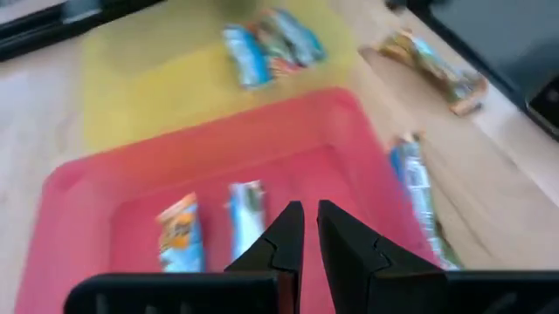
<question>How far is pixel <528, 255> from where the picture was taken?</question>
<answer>208 mm</answer>
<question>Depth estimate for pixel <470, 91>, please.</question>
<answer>267 mm</answer>
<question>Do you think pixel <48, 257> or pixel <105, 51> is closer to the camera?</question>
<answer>Pixel <48, 257></answer>
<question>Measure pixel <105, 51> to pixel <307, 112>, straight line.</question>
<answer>367 mm</answer>
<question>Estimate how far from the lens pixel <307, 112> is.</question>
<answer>261 mm</answer>
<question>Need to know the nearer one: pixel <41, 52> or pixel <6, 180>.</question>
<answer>Pixel <6, 180></answer>
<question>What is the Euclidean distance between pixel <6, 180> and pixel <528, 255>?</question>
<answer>530 mm</answer>
